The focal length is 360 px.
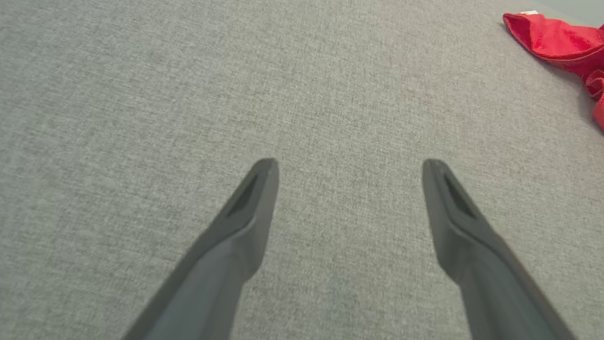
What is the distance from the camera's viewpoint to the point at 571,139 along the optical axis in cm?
21.2

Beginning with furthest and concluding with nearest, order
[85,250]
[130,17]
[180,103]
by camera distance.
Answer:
[130,17]
[180,103]
[85,250]

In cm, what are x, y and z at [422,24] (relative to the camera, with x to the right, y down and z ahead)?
(8.7, -10.5, 24.7)

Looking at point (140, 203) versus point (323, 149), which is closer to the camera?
point (140, 203)

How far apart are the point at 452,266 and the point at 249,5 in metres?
0.189

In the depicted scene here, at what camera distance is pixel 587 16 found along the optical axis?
669 mm

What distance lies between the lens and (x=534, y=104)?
22.4 cm

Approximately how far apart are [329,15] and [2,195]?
0.615 ft

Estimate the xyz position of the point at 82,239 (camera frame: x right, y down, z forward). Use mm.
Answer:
(-75, 24, 130)

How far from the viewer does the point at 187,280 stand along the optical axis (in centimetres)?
7.1

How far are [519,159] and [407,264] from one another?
10.0 centimetres

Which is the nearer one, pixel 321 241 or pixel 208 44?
pixel 321 241

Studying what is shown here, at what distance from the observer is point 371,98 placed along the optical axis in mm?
191

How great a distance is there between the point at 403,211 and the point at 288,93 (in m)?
0.081

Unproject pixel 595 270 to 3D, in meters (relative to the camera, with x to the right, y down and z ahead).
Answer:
(0.148, 0.052, 0.167)

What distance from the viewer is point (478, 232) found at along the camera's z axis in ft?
0.243

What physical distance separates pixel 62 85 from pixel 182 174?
0.065 m

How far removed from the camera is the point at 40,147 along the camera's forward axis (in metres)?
0.141

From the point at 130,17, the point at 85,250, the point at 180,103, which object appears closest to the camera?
the point at 85,250

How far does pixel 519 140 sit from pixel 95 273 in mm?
216

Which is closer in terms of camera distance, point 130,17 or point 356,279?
point 356,279

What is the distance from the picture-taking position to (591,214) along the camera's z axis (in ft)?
0.601

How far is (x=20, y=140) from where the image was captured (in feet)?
0.461
